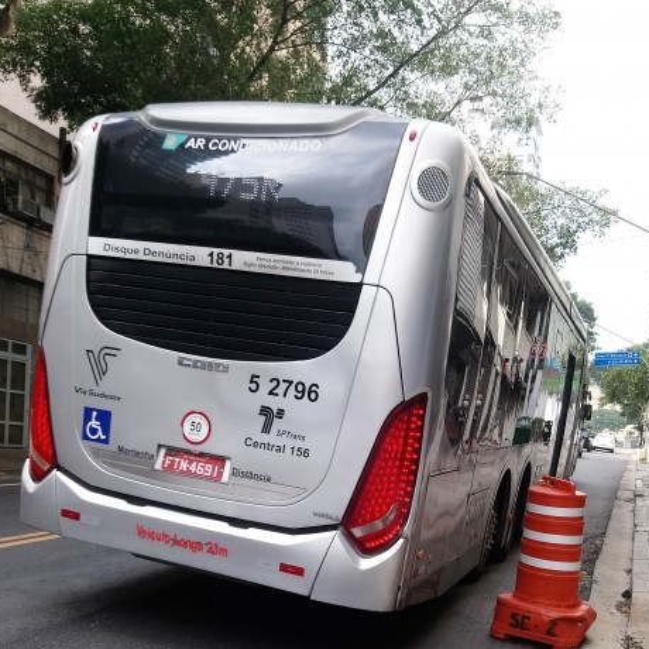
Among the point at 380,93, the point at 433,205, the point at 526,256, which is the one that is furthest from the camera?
the point at 380,93

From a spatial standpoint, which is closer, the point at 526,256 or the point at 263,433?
the point at 263,433

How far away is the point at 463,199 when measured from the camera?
480cm

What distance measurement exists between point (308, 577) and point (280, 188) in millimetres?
2163

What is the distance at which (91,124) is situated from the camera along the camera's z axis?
553 cm

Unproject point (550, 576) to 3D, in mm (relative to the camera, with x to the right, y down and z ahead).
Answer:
(1530, 1701, 5674)

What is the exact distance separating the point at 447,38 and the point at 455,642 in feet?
59.1

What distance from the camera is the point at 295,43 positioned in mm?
20574

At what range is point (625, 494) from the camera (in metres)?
19.6

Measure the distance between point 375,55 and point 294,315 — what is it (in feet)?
56.6

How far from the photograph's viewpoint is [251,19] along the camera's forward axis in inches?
750

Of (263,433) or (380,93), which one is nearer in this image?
(263,433)

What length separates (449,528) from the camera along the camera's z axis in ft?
17.3

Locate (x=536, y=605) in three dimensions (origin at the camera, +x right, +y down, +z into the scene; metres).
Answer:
(1.45, 1.92, 5.74)

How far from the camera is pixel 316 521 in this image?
14.7ft

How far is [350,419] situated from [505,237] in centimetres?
230

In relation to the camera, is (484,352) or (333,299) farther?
(484,352)

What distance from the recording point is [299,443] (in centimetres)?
453

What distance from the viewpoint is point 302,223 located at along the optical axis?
4.77m

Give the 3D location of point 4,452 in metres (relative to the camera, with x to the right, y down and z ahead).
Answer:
(-7.59, 3.04, 20.26)

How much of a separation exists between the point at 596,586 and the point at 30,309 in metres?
18.1

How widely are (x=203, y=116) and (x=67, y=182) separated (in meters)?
1.01

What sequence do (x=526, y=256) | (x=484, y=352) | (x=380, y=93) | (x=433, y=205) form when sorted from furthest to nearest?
1. (x=380, y=93)
2. (x=526, y=256)
3. (x=484, y=352)
4. (x=433, y=205)
